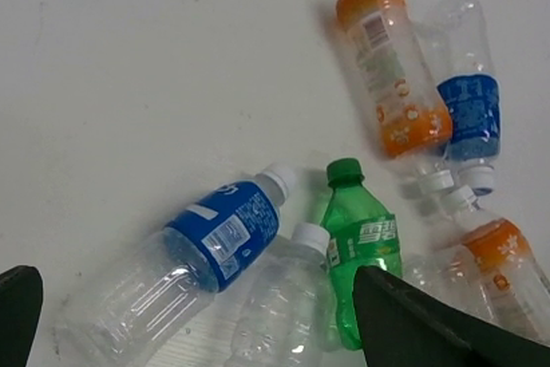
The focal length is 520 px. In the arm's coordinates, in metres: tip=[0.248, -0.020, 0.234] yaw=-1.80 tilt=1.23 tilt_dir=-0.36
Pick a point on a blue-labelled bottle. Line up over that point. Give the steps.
Blue-labelled bottle: at (186, 265)
Where the gripper would land: (95, 347)
Offset right in the picture ≈ 0.057 m
Offset up in the picture ≈ 0.055 m
Picture right, in the arm's axes = (cos(yaw), sin(yaw)) = (cos(-1.80), sin(-1.80)) = (-0.227, -0.974)
Picture up, in the arm's axes = (-sin(yaw), cos(yaw)) = (0.974, -0.227)
Move = offset right * picture right + offset up * picture up = 0.057 * (-0.227, -0.974) + 0.055 * (0.974, -0.227) = (0.041, -0.068) m
Target = tip + move = (0.248, -0.020) + (0.041, -0.068) = (0.289, -0.088) m
Length of the move = sqrt(0.041^2 + (-0.068)^2) = 0.079 m
Lined up before moving (within 0.02 m)? 0.079 >= 0.02, so no
